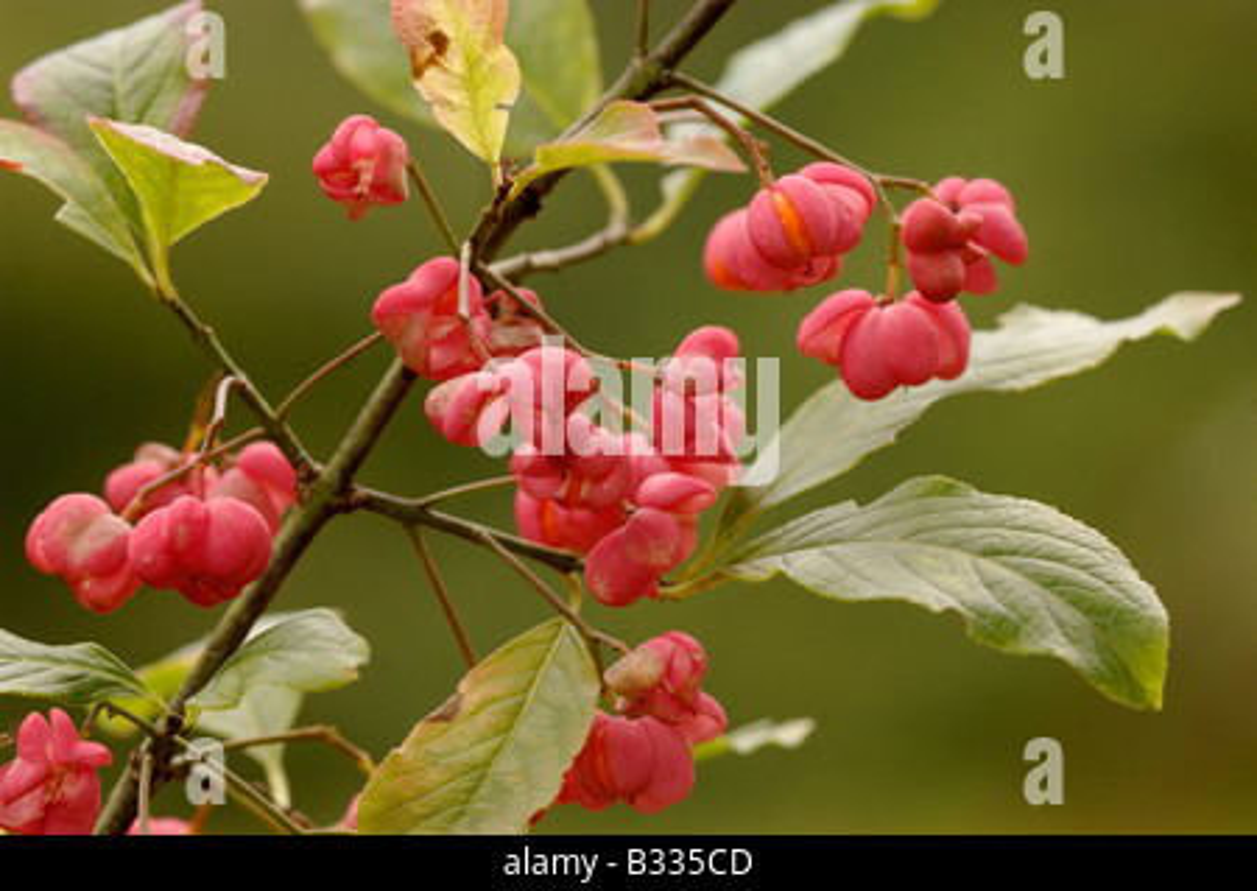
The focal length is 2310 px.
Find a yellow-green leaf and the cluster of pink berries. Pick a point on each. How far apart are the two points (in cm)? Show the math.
Yellow-green leaf: at (490, 744), depth ~ 21.4 cm
Cluster of pink berries: at (565, 439), depth ~ 20.6 cm
Difference across the image ~ 2.9 cm
Depth difference = 21.4 - 20.6 = 0.8 cm
Straight-line distance = sqrt(difference across the image**2 + depth difference**2) = sqrt(2.9**2 + 0.8**2) = 3.0 cm
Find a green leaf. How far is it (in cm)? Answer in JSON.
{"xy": [993, 367], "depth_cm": 25.6}
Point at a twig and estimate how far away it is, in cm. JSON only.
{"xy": [453, 526], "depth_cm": 22.6}
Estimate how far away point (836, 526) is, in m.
0.23
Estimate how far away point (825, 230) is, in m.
0.22
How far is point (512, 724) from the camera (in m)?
0.21
